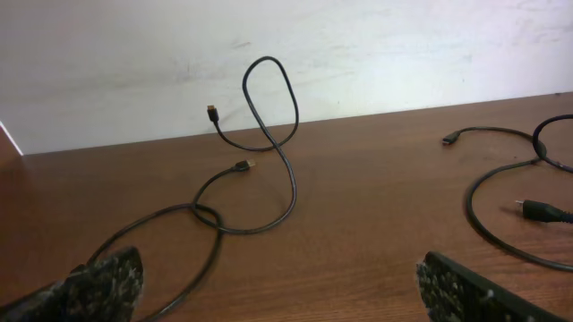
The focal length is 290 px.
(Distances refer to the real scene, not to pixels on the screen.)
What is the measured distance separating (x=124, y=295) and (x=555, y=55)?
82.0 centimetres

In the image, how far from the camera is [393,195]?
0.39m

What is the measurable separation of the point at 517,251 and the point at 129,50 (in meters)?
0.66

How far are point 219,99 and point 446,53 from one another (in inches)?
18.29

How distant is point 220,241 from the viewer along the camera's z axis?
346 millimetres

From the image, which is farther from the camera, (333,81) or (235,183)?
(333,81)

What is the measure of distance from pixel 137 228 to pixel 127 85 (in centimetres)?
33.2

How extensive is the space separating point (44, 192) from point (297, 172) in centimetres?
42.7

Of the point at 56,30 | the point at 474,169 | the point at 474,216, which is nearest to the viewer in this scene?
the point at 474,216

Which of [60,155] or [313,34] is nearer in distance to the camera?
[313,34]

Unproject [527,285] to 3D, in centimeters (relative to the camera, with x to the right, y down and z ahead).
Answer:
(21.6, 11.2, 25.8)

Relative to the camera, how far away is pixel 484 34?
1.834 feet

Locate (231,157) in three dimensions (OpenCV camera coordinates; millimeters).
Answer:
(-100, -7, 522)

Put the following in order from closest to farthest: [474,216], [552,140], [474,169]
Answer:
[474,216]
[474,169]
[552,140]

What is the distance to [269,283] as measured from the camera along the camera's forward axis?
0.29m

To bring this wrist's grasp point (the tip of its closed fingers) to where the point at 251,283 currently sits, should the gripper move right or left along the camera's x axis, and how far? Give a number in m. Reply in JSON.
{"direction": "left", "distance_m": 0.035}

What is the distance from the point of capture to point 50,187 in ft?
1.63

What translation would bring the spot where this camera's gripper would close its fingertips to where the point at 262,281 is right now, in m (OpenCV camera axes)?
(-0.023, 0.087, 0.197)

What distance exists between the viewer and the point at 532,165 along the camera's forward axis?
0.41 m

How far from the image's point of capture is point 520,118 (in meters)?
0.54

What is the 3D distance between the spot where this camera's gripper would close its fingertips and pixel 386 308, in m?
0.21

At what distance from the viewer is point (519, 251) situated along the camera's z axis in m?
0.29

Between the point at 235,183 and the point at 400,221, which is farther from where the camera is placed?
the point at 235,183

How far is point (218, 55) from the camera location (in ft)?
1.83

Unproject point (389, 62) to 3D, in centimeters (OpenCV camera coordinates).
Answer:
(20.3, -19.8, 57.7)

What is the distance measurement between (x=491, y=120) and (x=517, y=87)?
14.8cm

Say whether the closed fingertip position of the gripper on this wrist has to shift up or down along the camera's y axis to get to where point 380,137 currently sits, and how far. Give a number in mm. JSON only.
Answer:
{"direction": "up", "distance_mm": 78}
